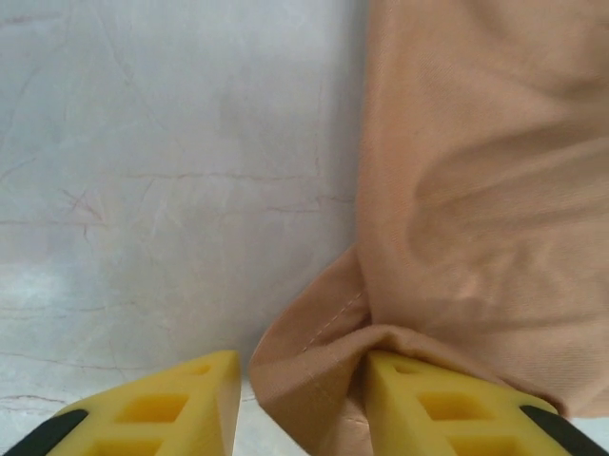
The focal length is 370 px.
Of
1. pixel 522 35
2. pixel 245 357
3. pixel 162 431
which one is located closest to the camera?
pixel 162 431

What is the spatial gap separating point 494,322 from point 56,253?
108mm

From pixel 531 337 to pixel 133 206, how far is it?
103 mm

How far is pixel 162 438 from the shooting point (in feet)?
0.186

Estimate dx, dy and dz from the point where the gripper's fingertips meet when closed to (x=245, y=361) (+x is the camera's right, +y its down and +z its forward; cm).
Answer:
(-1.5, 0.0, 0.6)

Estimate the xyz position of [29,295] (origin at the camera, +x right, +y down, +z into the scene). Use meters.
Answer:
(-0.067, 0.017, 0.092)

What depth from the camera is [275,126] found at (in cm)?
8.3

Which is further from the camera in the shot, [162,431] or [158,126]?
[158,126]

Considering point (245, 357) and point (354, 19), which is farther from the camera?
point (245, 357)

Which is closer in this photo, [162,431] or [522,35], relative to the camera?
[162,431]

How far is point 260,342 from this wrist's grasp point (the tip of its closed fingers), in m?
0.013

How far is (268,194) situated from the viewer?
8.7 cm

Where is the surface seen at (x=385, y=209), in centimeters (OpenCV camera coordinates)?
(2.0, -0.4, 8.4)

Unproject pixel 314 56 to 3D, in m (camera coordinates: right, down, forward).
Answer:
(0.003, -0.037, 0.079)

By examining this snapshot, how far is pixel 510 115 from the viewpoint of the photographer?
8.2 centimetres

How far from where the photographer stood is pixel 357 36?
0.257 ft

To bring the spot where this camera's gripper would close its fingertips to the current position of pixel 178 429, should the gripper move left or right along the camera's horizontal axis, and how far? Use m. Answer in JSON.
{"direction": "left", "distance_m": 0.020}

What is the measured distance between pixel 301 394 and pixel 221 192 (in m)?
0.049

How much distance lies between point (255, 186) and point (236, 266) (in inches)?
0.80

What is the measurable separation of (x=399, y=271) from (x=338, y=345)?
0.87 inches

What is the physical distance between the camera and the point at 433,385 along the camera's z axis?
0.071 metres

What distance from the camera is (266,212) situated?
88mm

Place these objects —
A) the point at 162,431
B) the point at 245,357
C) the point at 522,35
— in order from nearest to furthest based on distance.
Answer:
1. the point at 162,431
2. the point at 522,35
3. the point at 245,357

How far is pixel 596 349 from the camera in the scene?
0.094 meters

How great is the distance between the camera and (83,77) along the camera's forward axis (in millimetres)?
78
